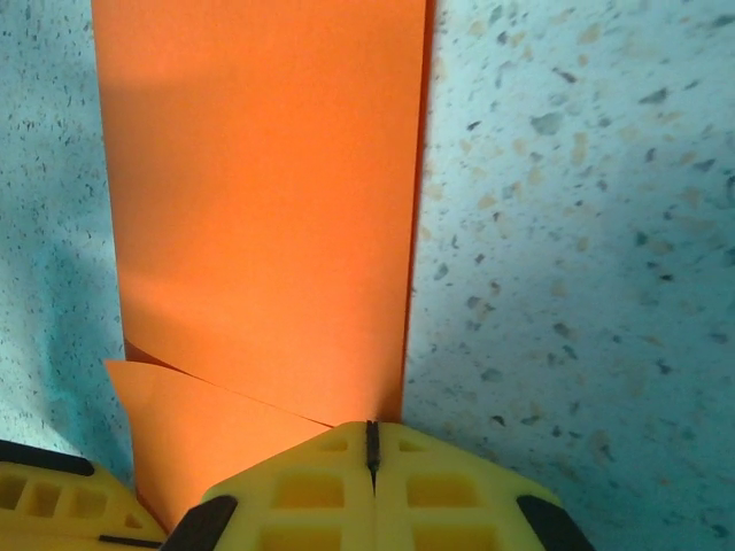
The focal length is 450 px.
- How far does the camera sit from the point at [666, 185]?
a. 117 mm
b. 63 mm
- b
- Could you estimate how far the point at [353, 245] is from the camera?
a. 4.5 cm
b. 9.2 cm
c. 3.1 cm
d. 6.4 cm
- b
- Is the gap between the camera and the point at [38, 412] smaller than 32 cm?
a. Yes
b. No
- a
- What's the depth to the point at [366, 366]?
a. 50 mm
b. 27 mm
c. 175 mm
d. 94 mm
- d
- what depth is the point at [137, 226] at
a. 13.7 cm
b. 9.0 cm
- a
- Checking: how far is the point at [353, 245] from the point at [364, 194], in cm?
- 1.1 cm
